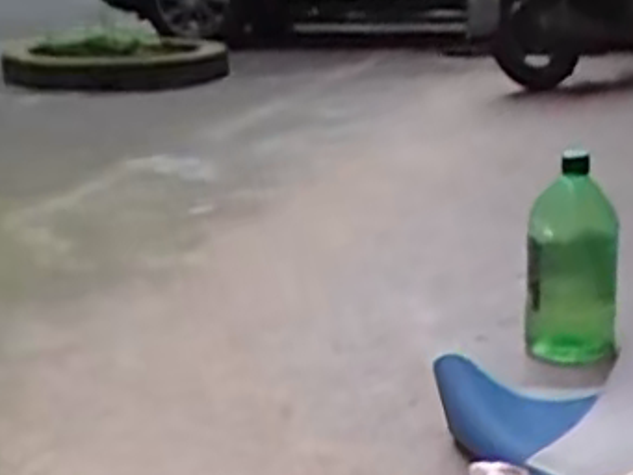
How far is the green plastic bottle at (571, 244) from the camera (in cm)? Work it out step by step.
Edge pixels: (574, 149), (570, 366)
Real size: about 37.4 cm
Apparent size = sqrt((574 - 570)^2 + (366 - 149)^2) = 217 px
Focal length: about 1050 px
Distance from the camera = focal length * real size / apparent size = 1050 * 37.4 / 217 = 181.0 cm
